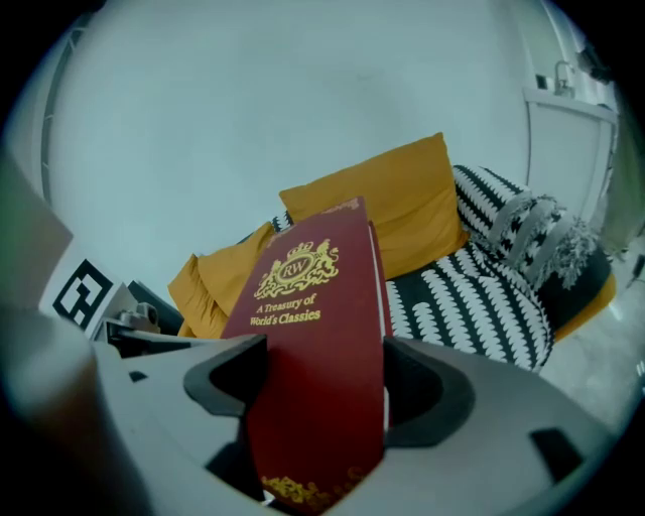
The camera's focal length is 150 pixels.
- Which is farther from the spot the photo was taken from, the book seen at column 317, row 349 or the point at column 195, row 159?
= point at column 195, row 159
- Okay, the point at column 268, row 207 versus the point at column 362, row 262: which one's closer to the camera?
= point at column 362, row 262
- Who's closer to the camera, the point at column 253, row 166 or the point at column 183, row 232?
= point at column 253, row 166
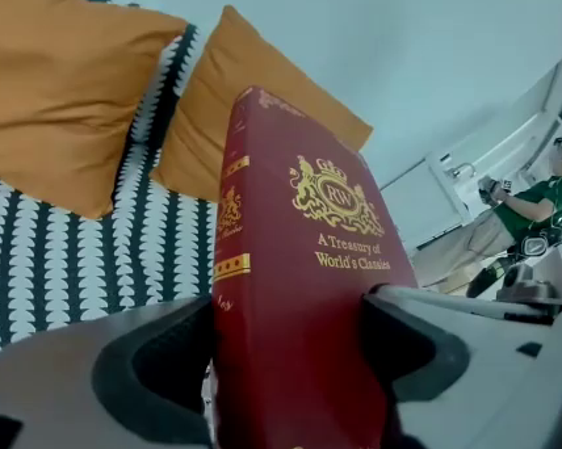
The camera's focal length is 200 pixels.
- Which is farther from the spot the photo was taken from, the point at column 124, row 116 or the book seen at column 293, row 314?
= point at column 124, row 116
- Okay, the point at column 309, row 47 versus the point at column 217, row 114: which one's closer to the camera?
= point at column 217, row 114
- Who's closer to the camera, the point at column 394, row 239 or the point at column 269, row 158?
= point at column 269, row 158
